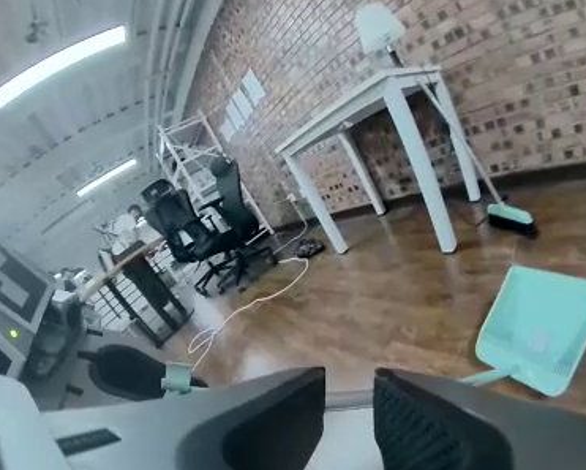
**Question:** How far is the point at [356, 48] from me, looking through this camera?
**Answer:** It's roughly 117.0 cm from the lens.

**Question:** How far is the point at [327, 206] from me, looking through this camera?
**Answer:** It's roughly 216.6 cm from the lens.

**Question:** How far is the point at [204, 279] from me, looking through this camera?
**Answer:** It's roughly 262.0 cm from the lens.

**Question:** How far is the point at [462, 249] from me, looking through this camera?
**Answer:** It's roughly 80.1 cm from the lens.

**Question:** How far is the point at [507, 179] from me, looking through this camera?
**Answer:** It's roughly 90.9 cm from the lens.

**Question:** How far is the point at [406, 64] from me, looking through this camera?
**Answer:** It's roughly 102.2 cm from the lens.

